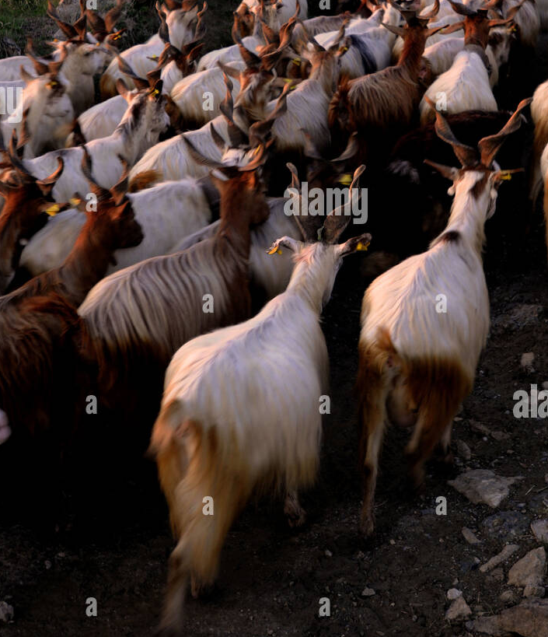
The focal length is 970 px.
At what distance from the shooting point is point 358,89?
6382mm

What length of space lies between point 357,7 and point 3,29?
3.12 m

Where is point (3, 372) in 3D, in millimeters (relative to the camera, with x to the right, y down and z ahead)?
(-1086, 214, 3987)

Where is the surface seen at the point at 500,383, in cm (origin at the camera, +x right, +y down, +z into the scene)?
(119, 34, 507)

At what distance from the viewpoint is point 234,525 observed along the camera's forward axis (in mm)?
4266

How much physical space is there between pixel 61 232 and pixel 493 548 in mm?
2536

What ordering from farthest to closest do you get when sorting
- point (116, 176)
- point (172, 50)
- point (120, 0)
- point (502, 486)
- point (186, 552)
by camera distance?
point (120, 0) → point (172, 50) → point (116, 176) → point (502, 486) → point (186, 552)

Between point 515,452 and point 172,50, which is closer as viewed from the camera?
point 515,452

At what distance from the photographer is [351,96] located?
6339 millimetres

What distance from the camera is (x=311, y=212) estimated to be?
4.83 meters

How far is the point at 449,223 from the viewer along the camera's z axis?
4.68 meters

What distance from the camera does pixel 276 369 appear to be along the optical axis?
3.70 metres

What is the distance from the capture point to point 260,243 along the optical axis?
489cm

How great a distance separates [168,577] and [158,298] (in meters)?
1.16

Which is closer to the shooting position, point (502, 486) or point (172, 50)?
point (502, 486)

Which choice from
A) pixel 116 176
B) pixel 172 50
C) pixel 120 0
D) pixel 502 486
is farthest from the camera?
pixel 120 0

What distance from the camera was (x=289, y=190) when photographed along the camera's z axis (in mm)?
4791

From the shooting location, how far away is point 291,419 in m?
3.72

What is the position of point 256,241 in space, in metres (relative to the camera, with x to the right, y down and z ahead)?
(-0.09, -0.39, 4.89)

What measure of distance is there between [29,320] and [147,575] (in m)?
1.14

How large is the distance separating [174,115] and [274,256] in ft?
6.03

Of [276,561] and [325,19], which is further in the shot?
[325,19]

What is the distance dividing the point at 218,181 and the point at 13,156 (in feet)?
3.49
